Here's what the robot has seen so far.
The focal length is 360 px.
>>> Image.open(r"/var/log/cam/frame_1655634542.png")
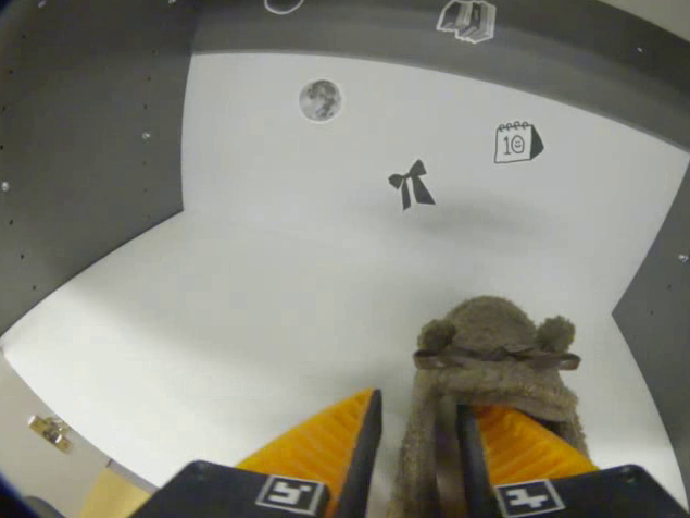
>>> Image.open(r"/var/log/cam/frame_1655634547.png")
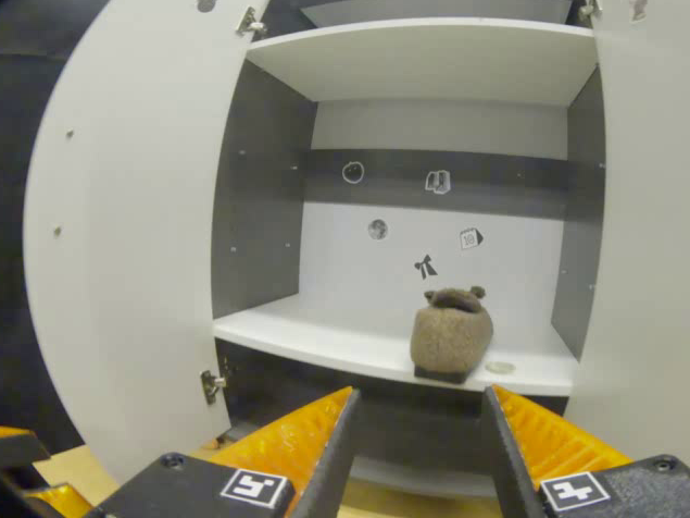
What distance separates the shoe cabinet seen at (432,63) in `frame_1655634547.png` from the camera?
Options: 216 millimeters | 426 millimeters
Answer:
426 millimeters
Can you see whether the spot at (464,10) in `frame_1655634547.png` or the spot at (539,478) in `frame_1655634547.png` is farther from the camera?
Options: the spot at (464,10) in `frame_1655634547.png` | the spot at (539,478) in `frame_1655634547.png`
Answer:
the spot at (464,10) in `frame_1655634547.png`
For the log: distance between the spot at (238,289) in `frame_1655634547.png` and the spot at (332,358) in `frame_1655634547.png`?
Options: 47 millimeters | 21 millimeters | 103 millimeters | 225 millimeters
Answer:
225 millimeters
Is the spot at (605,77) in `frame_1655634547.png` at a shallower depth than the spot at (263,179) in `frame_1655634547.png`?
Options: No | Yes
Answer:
Yes
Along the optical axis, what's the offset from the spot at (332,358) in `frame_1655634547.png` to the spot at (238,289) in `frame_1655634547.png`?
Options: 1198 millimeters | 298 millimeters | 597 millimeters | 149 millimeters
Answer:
149 millimeters
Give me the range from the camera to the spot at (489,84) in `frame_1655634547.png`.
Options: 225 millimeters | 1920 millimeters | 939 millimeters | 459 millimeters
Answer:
459 millimeters
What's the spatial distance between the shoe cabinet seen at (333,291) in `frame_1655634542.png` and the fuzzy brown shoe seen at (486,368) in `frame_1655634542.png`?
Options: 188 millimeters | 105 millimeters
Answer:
188 millimeters
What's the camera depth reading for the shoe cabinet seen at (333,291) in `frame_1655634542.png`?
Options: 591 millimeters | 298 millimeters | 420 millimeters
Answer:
298 millimeters
